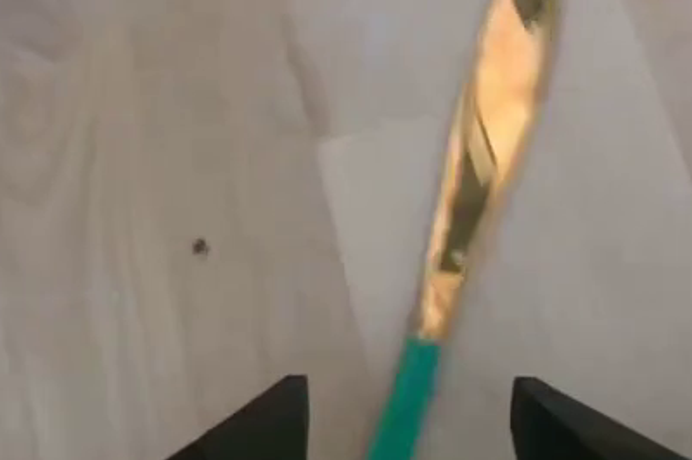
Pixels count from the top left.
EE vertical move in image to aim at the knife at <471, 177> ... up
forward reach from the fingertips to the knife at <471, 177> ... 5.9 cm
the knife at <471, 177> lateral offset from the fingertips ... right: 1.9 cm
